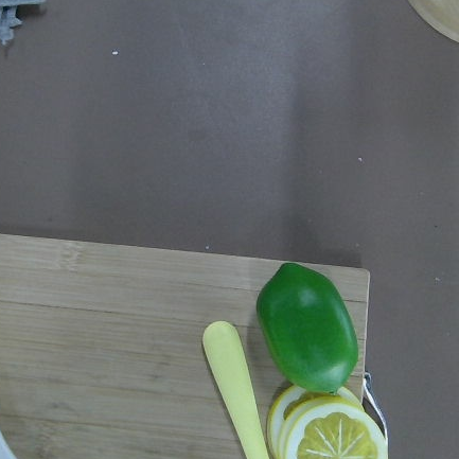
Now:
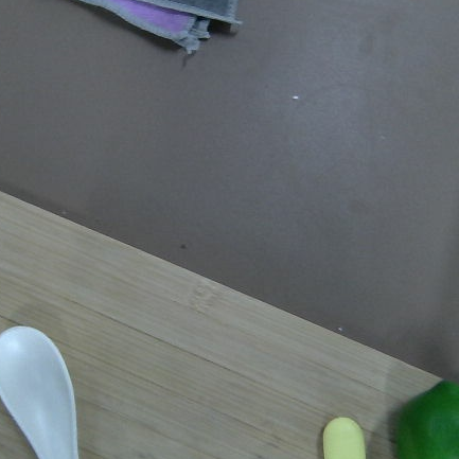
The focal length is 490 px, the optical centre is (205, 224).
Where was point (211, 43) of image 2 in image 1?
[26, 28]
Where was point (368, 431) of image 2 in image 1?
[243, 327]
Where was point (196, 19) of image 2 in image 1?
[3, 10]
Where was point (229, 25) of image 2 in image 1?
[37, 6]
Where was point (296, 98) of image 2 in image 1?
[116, 53]
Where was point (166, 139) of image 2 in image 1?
[8, 129]
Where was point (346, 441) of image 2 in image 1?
[221, 341]
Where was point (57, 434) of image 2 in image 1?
out of view
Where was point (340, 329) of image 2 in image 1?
[207, 247]
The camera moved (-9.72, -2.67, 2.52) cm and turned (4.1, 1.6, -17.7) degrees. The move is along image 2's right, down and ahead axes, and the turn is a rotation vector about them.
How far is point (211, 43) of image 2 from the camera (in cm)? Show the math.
Match in image 1: (26, 28)
Lens distortion: small
Corrected for the turn = (26, 28) rotated by (-4.1, -1.6, 17.7) degrees = (78, 20)
Disparity in x = 78 - 211 = -133 px
Pixels from centre = 78 - 205 = -127 px
Depth = (focal length * move right - pixels from centre * move ahead) / disparity = (490 * (-9.72) - (-127) * 2.52) / (-133) = (-4762.8 - (-320.04)) / (-133) = -4442.76 / (-133) = 33.4 cm
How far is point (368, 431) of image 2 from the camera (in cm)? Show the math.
Match in image 1: (243, 327)
Lens distortion: small
Corrected for the turn = (243, 327) rotated by (-4.1, -1.6, 17.7) degrees = (191, 368)
Disparity in x = 191 - 368 = -177 px
Pixels from centre = 191 - 205 = -14 px
Depth = (focal length * move right - pixels from centre * move ahead) / disparity = (490 * (-9.72) - (-14) * 2.52) / (-177) = (-4762.8 - (-35.28)) / (-177) = -4727.52 / (-177) = 26.7 cm
